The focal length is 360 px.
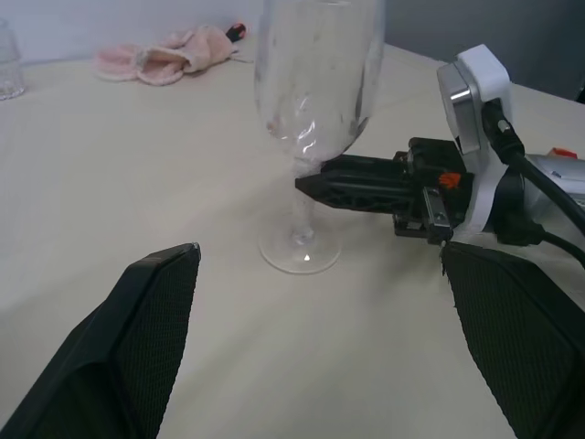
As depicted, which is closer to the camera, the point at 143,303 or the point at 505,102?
the point at 143,303

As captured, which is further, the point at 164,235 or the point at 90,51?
the point at 90,51

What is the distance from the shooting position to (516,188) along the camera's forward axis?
0.206 metres

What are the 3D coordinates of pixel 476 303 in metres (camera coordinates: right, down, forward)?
(0.044, 0.019, 0.085)

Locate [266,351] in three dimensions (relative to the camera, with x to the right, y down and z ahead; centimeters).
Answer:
(-1.5, 7.9, 22.1)

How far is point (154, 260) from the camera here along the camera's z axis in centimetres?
8.0

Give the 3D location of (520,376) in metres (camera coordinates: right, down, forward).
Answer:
(0.045, 0.030, 0.069)

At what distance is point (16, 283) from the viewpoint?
0.808 feet

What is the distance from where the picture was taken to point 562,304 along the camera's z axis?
6.5 centimetres

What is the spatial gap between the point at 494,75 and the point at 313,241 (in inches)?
6.82

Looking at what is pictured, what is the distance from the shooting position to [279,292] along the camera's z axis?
256mm

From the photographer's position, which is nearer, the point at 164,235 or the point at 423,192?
the point at 423,192

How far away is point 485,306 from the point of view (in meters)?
0.081

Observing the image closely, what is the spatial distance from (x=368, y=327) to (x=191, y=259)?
17.2 centimetres

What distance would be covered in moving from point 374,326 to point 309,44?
6.89 inches

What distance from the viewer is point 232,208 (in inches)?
12.62

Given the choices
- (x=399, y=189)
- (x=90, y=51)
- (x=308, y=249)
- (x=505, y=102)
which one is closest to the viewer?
(x=505, y=102)

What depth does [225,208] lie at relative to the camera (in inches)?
12.56

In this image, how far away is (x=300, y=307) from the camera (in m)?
0.247

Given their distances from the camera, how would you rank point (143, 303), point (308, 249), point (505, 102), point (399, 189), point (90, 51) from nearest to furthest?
point (143, 303), point (505, 102), point (399, 189), point (308, 249), point (90, 51)

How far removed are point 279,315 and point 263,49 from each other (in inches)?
6.38

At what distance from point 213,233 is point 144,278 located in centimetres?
22.6

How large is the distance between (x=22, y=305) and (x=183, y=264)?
0.213m
